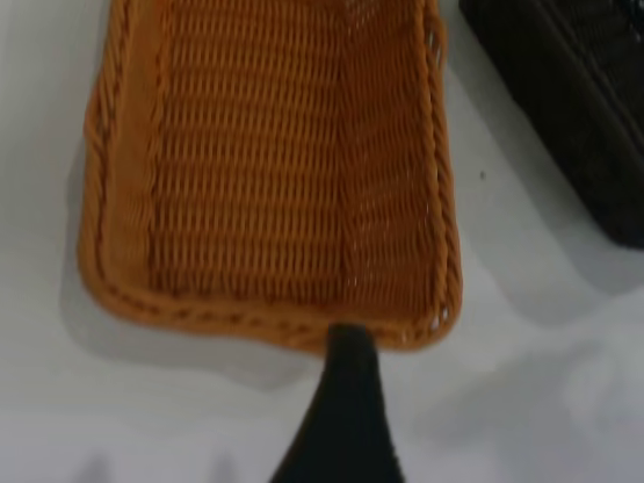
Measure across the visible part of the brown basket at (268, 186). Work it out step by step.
Actual size ≈ 19.4 cm
Edge pixels: (87, 138), (446, 138)
Apparent size = 446 - 87 = 359 px
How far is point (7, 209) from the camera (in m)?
0.417
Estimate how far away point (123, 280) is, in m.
0.340
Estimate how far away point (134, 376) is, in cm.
40.0
